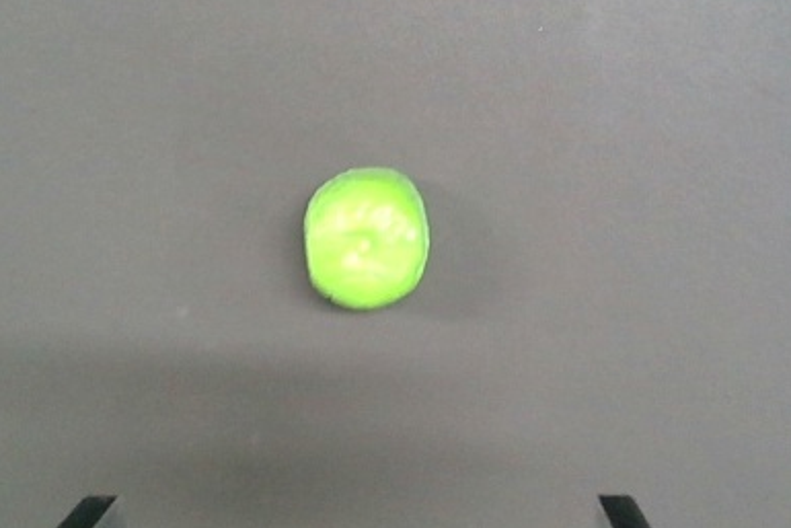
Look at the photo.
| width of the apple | 6.2 centimetres |
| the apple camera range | 38.6 centimetres |
